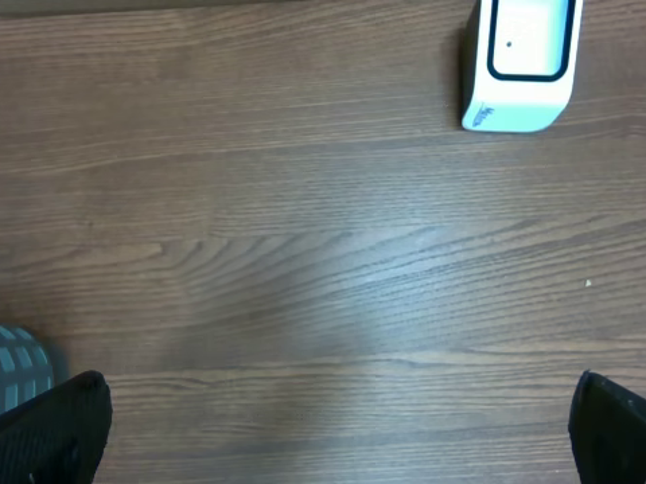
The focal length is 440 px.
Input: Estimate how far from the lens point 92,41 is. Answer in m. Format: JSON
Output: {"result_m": 0.467}
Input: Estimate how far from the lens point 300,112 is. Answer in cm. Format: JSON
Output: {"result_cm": 44.9}
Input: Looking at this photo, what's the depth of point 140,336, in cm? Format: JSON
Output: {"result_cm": 41.9}
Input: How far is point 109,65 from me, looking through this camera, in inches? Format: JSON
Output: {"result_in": 18.2}
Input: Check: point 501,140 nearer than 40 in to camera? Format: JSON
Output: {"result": true}
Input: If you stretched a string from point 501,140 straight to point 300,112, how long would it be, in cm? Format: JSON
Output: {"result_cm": 20.7}
